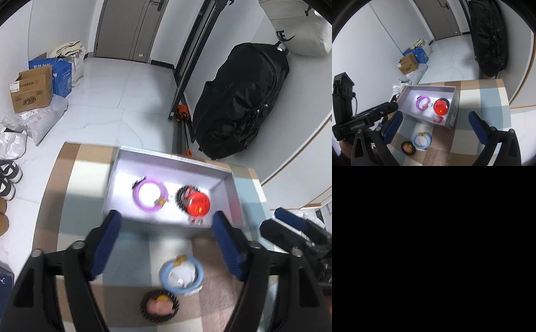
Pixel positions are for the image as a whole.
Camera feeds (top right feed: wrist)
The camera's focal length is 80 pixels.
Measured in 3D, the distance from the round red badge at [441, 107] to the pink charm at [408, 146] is 15.6 centimeters.
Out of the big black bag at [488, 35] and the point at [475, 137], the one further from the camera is the big black bag at [488, 35].
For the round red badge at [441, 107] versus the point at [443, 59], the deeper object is the point at [443, 59].
